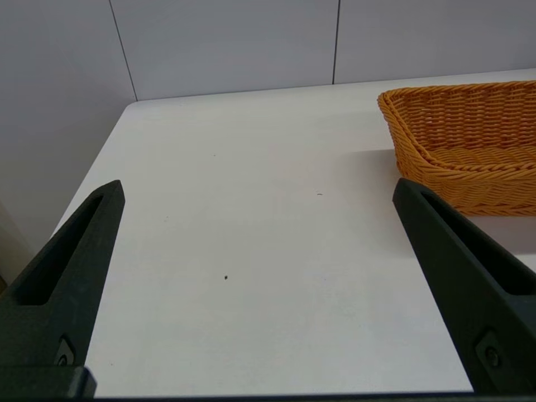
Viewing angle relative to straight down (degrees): 50
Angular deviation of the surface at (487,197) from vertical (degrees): 19
